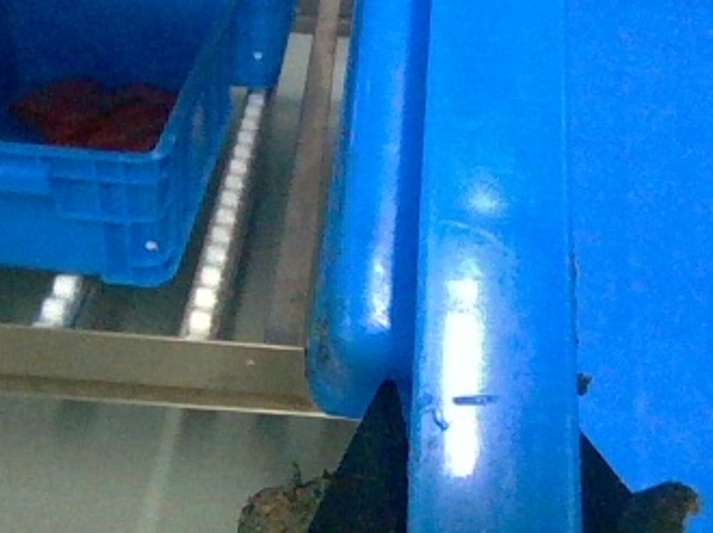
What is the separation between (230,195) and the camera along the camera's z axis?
109.6 cm

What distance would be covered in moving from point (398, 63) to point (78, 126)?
3.627ft

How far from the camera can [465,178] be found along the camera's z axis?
8.2 centimetres

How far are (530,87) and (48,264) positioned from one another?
0.908 meters

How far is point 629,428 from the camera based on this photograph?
23.3cm

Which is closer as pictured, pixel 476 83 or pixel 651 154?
pixel 476 83

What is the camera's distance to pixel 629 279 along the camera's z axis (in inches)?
9.74

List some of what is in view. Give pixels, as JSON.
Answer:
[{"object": "smaller blue box", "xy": [46, 141]}]

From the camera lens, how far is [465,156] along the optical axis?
3.26 inches

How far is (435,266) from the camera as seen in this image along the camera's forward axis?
0.080 m

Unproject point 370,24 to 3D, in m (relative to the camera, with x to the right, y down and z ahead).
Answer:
(0.002, -0.027, 0.097)

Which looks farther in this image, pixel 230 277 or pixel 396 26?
pixel 230 277

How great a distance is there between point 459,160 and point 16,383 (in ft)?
2.954

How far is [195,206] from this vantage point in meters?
1.023

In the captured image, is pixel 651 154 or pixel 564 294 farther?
pixel 651 154

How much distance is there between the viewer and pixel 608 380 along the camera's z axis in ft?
0.771

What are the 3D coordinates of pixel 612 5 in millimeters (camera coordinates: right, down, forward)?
(84, -86, 278)
